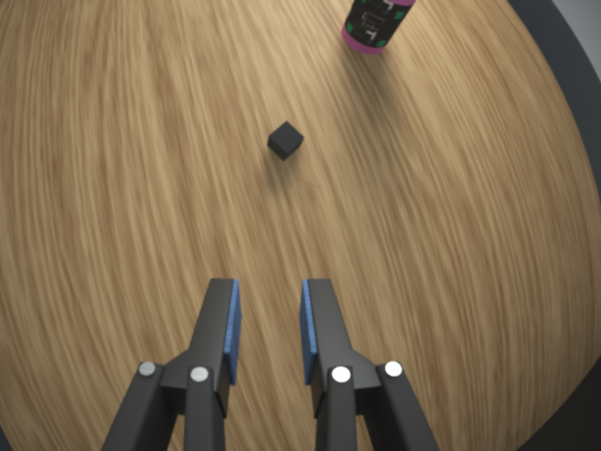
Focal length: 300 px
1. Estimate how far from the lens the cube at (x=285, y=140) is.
about 10.9 inches
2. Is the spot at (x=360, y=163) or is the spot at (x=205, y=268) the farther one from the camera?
the spot at (x=360, y=163)
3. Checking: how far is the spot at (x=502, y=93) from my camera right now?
about 15.2 inches
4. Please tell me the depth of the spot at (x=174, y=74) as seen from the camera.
about 11.3 inches
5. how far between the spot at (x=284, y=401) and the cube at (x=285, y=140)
about 10.3 inches
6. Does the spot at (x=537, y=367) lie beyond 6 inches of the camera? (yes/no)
yes
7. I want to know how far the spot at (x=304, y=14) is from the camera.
about 13.0 inches
